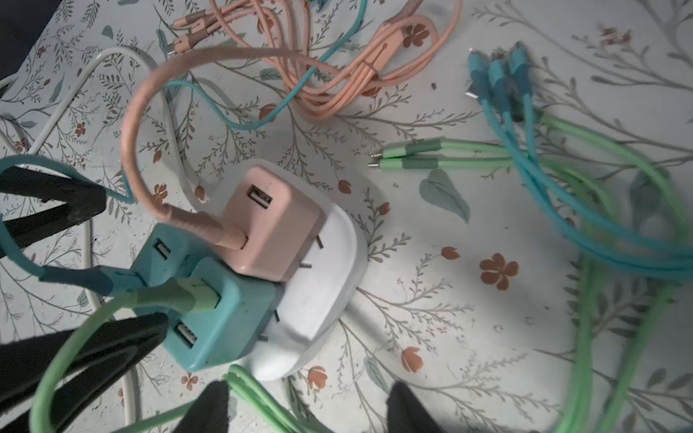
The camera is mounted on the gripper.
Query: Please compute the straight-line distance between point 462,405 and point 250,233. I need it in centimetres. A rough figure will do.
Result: About 13 centimetres.
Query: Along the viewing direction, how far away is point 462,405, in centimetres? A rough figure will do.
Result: About 17 centimetres.
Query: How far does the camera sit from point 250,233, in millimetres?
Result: About 133 millimetres.
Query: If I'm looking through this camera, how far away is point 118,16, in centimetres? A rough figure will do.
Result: About 31 centimetres.
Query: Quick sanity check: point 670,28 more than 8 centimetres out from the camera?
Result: Yep.
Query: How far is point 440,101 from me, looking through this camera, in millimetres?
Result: About 204 millimetres.
